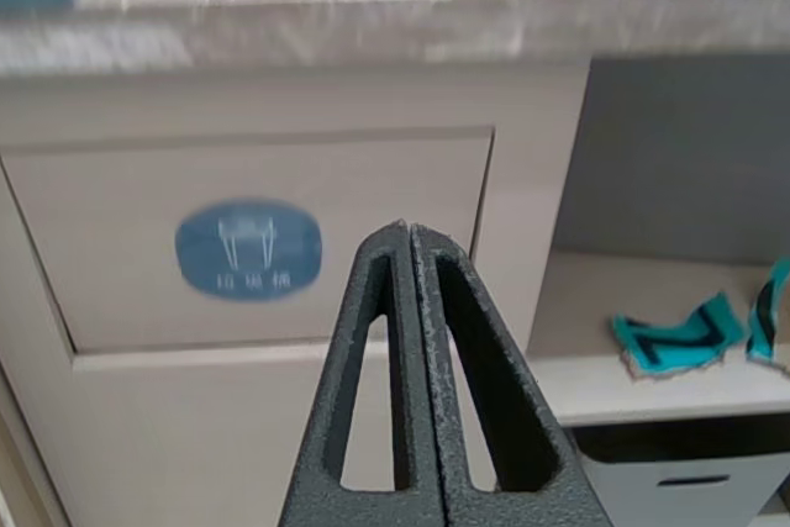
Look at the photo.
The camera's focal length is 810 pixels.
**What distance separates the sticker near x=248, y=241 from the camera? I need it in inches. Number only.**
21.7

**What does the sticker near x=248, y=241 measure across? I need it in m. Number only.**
0.100

